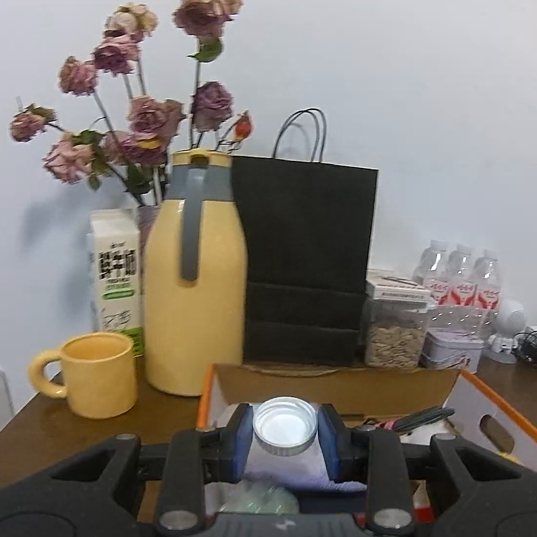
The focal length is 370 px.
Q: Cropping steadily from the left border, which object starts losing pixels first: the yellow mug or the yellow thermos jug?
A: the yellow mug
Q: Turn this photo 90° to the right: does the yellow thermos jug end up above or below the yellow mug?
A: below
